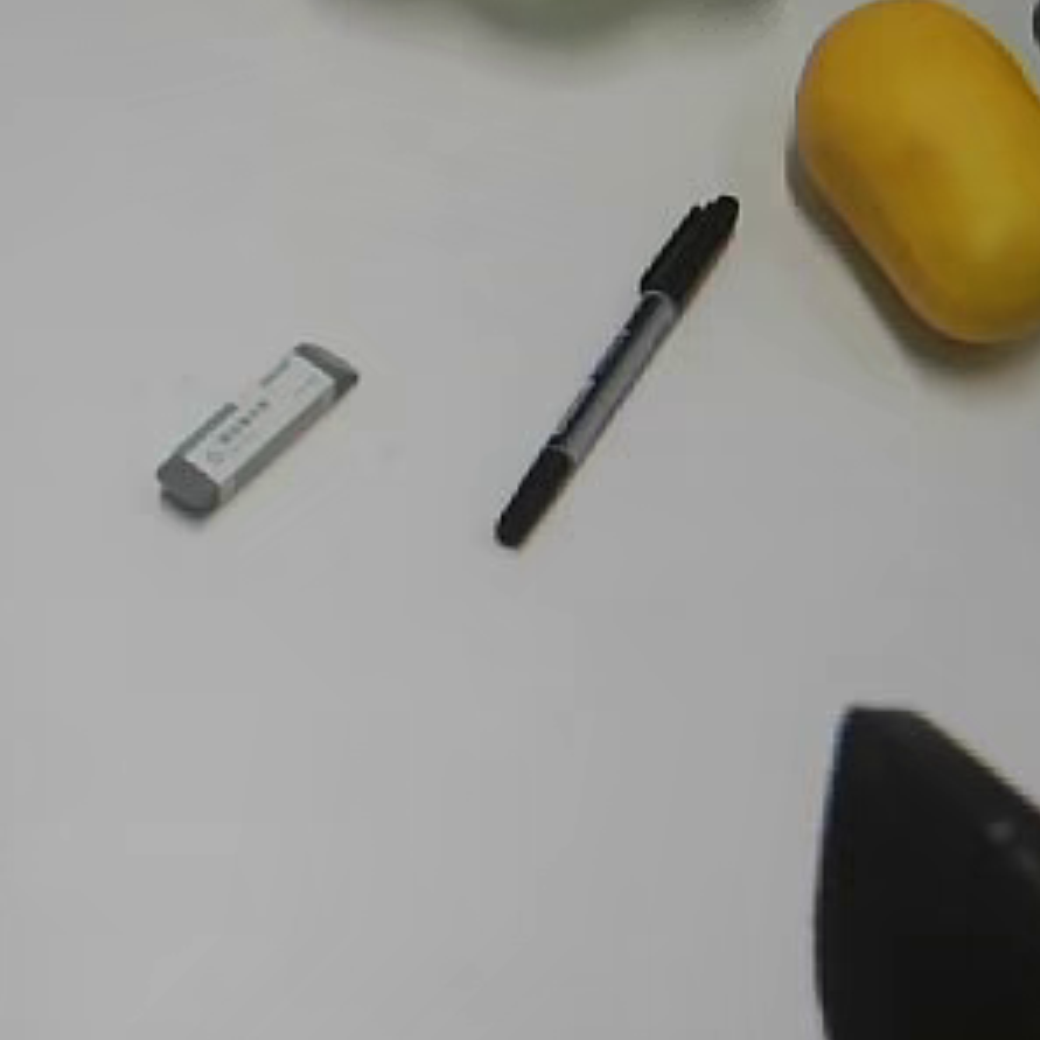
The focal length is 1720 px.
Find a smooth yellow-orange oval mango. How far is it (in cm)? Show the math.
Pixel: (929, 141)
Edges: (860, 238), (1037, 96)
Size in pixels = √((1037 - 860)² + (238 - 96)²) = 227 px
Actual size ≈ 5.9 cm
Distance from the camera = focal length × actual size / size in pixels = 1720 × 5.9 / 227 = 44.7 cm
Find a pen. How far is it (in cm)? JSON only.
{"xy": [705, 229], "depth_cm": 48.5}
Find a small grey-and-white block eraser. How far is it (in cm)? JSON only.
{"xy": [274, 411], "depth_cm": 43.2}
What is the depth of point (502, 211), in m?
0.50
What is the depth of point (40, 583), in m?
0.41
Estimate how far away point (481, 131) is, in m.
0.52
